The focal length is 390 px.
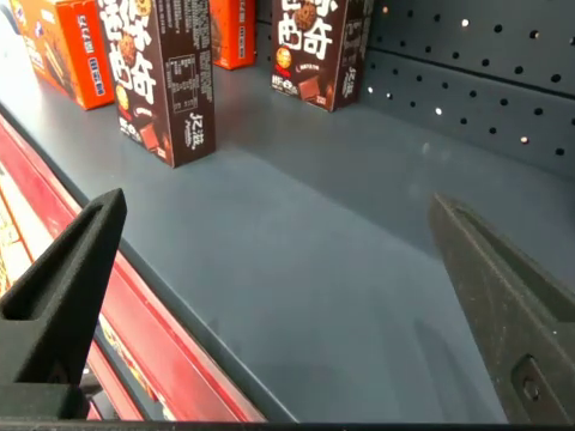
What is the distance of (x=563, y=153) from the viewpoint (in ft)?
1.236

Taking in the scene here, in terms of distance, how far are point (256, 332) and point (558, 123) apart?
32.8 cm

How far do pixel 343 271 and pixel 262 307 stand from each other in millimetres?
60

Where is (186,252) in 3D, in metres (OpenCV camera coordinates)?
(-0.068, 0.024, 0.258)

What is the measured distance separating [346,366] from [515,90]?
31.3 cm

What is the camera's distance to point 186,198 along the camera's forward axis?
30.3 cm

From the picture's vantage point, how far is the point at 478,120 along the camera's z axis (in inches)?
16.02

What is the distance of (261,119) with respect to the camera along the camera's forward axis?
0.419m

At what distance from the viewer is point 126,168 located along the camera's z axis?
33.7 centimetres

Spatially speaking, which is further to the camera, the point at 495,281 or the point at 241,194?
the point at 241,194

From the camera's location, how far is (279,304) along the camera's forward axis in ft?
0.764

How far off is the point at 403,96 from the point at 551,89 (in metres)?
0.134

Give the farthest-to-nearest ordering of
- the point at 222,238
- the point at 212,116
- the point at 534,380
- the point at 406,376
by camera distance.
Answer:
the point at 212,116 → the point at 222,238 → the point at 406,376 → the point at 534,380

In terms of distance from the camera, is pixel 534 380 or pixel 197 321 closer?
pixel 534 380

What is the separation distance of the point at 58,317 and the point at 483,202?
0.330 m

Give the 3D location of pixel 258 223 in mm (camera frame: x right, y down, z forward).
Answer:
(-22, 6, 284)

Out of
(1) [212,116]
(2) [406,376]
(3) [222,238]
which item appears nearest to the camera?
(2) [406,376]

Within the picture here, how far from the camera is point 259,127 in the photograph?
1.322ft

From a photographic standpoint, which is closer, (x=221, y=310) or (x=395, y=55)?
(x=221, y=310)

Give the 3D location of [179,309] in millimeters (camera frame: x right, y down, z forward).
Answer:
(-65, 56, 228)

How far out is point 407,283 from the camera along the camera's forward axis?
0.255m

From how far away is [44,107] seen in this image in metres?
0.431

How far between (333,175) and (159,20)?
0.183m
